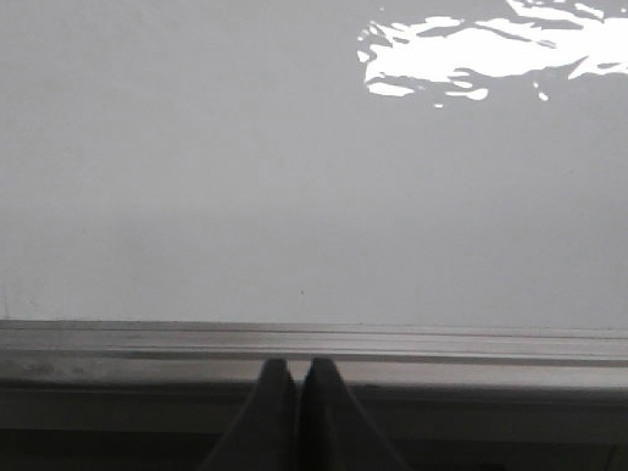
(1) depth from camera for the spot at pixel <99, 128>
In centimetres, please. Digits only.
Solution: 20.1
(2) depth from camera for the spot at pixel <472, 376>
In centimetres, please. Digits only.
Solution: 17.6
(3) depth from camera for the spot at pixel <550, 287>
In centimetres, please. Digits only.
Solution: 18.5
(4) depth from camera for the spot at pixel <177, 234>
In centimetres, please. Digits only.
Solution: 19.4
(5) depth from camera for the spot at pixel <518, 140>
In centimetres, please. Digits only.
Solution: 19.2
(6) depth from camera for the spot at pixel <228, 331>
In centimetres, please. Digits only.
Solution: 18.7
